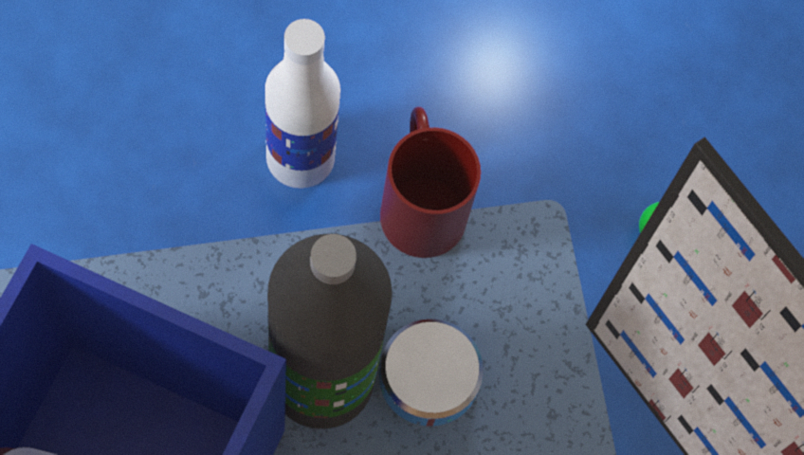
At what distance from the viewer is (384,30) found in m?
1.49

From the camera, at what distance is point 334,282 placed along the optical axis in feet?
3.57

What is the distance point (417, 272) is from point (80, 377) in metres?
0.30

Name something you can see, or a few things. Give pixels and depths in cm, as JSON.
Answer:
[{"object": "can", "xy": [430, 372], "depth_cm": 134.4}]

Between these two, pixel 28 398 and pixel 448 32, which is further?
pixel 448 32

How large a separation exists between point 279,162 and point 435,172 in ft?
0.45

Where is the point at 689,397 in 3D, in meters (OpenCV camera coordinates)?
(0.210, 0.124, 1.192)

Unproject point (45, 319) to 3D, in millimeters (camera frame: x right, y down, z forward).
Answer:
(-272, 70, 1246)

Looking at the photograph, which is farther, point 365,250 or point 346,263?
point 365,250

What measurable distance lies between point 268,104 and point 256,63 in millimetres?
171

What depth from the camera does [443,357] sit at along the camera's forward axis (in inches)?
53.09

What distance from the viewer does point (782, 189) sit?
1.46 m

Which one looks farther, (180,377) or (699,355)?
(180,377)

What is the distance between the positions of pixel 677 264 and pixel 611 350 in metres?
0.22

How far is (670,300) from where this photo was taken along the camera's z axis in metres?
1.12

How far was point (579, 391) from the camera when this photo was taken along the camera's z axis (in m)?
1.38

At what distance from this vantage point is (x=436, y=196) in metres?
1.43

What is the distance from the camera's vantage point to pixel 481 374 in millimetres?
1348
